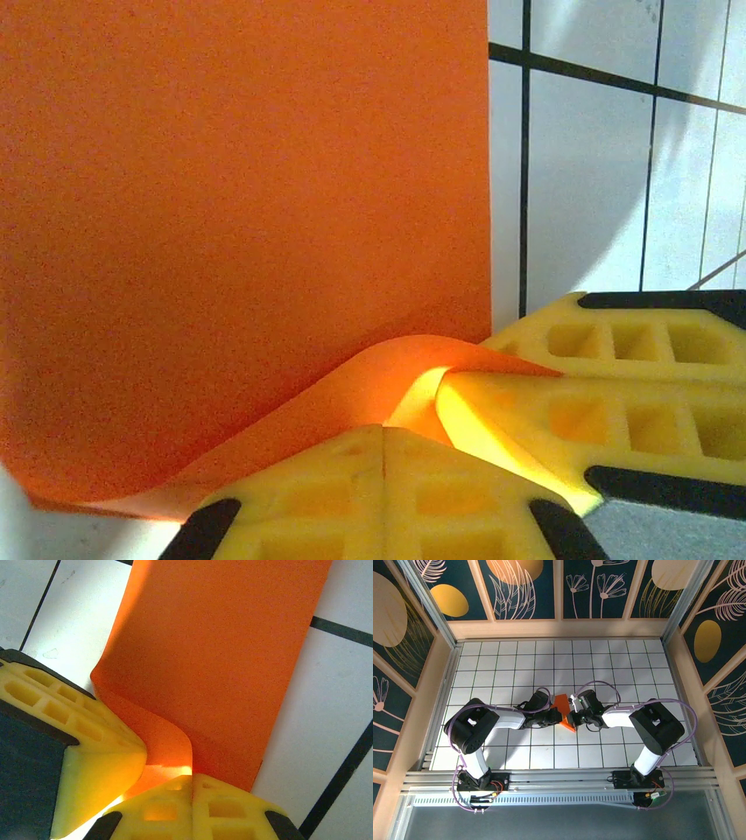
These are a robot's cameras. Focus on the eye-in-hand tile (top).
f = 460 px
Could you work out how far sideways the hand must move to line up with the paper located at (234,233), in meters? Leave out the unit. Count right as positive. -0.022
